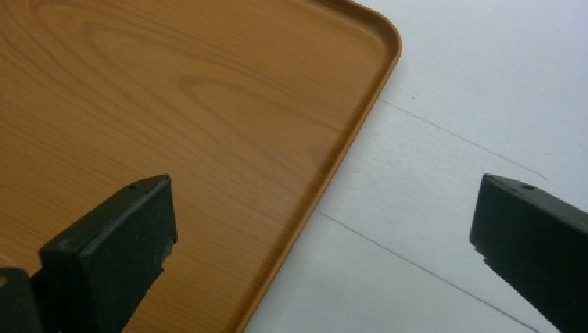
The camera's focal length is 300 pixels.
1. which one closer to camera, the spot at pixel column 394, row 229 or the spot at pixel column 144, row 32?
[1] the spot at pixel column 144, row 32
[2] the spot at pixel column 394, row 229
[2] the spot at pixel column 394, row 229
2. How far would I have to move to get from the spot at pixel column 491, row 89 to the spot at pixel column 144, row 32 in a straight line?
[1] 35.9 cm
[2] 25.5 cm
[2] 25.5 cm
3. Find the distance between the spot at pixel column 534, row 114 and the camera.
[1] 38.2 cm
[2] 21.4 cm
[3] 12.0 cm
[2] 21.4 cm
4. What's the range from the camera to the spot at pixel column 308, row 144?
[1] 11.4 cm
[2] 4.3 cm
[3] 18.6 cm
[4] 7.0 cm
[3] 18.6 cm
